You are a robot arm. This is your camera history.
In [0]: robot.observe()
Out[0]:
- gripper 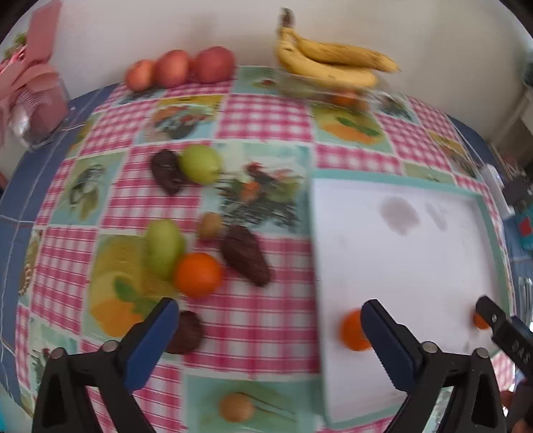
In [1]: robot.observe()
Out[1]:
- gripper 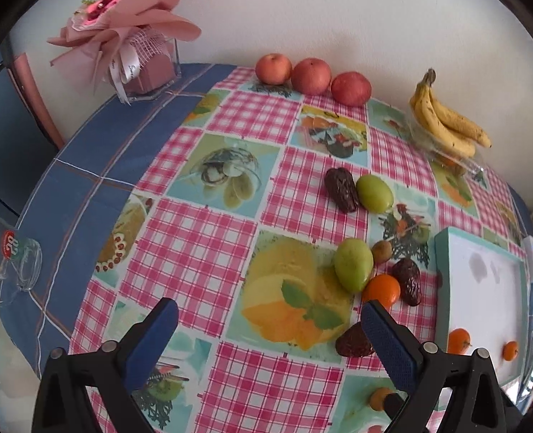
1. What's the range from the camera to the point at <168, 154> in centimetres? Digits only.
27.2
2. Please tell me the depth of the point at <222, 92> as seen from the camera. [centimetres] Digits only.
34.4
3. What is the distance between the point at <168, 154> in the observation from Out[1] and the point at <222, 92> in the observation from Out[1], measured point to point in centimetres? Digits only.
16.3
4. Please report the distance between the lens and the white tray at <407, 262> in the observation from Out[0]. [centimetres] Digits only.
18.9
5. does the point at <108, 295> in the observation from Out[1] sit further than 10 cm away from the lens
yes
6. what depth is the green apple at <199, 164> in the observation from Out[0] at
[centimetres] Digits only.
20.0
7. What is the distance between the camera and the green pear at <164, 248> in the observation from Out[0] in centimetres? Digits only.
15.7
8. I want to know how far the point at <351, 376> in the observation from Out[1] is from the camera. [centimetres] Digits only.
15.6
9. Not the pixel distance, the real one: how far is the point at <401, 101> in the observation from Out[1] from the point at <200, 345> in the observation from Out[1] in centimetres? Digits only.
55.4
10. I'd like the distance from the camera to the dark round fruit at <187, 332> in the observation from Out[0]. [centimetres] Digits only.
13.5
